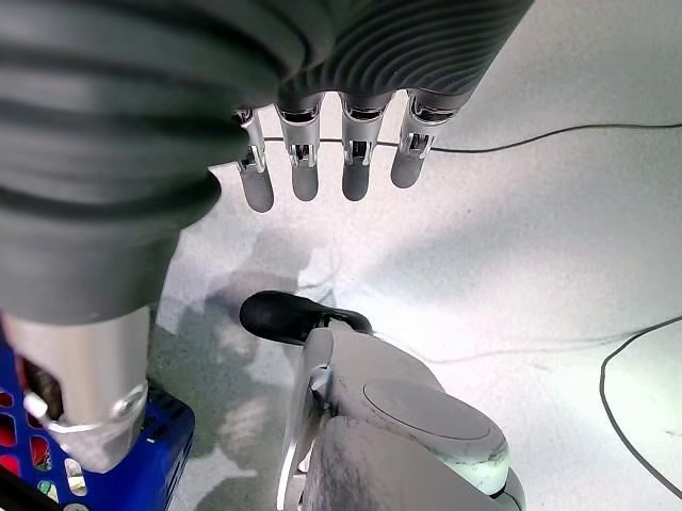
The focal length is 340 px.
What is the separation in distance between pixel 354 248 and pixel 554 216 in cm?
33.7

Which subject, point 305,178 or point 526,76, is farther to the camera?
point 526,76

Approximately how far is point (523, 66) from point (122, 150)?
2.369ft

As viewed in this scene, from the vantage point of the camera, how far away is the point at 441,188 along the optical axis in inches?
22.05

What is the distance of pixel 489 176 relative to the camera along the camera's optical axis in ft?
1.85

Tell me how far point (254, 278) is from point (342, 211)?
18.1cm

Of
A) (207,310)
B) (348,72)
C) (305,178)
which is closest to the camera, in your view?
(348,72)

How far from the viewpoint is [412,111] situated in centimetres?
12.9

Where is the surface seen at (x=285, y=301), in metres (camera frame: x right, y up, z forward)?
(-0.056, -0.044, 0.483)

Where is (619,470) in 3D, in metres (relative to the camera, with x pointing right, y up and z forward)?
(0.506, -0.341, 0.578)

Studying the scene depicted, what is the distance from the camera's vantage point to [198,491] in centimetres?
51.4

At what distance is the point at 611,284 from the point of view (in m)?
0.57

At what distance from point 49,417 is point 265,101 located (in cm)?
6.8

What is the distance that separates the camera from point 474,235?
0.56m

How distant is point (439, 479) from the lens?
4.61 inches

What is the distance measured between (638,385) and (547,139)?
444 millimetres

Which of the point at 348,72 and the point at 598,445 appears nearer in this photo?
the point at 348,72

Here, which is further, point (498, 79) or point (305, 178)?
point (498, 79)

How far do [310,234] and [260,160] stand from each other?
0.39 meters

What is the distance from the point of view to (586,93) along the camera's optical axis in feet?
1.89

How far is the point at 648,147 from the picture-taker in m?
0.58

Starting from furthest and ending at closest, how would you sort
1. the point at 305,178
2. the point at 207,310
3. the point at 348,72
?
the point at 207,310 > the point at 305,178 > the point at 348,72

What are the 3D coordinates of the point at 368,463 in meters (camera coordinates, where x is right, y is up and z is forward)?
(0.015, -0.065, 0.115)
